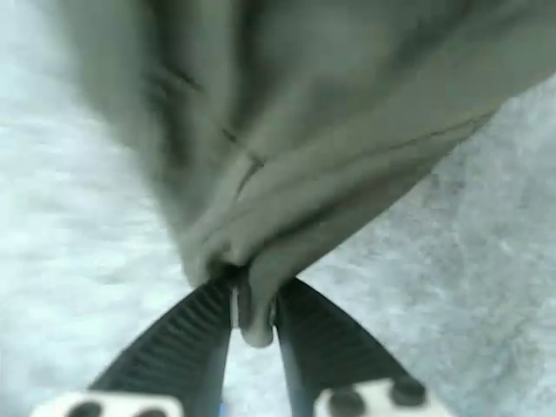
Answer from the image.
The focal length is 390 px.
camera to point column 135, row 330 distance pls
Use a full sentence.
The z-distance from the camera to point column 135, row 330 is 168mm.
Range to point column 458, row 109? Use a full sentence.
The z-distance from the camera to point column 458, row 109 is 121mm.
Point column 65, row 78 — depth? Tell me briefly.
The depth at point column 65, row 78 is 129mm.
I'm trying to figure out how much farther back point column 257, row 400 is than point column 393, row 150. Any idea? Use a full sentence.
The front-to-back separation from point column 393, row 150 back to point column 257, row 400 is 52mm.
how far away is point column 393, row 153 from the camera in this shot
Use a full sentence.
The distance between the lens and point column 393, row 153 is 127mm.
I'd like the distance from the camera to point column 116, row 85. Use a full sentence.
The estimated depth of point column 116, row 85 from the camera is 123mm.
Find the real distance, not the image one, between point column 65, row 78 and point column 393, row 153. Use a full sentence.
The vector from point column 65, row 78 to point column 393, row 153 has a length of 110mm.
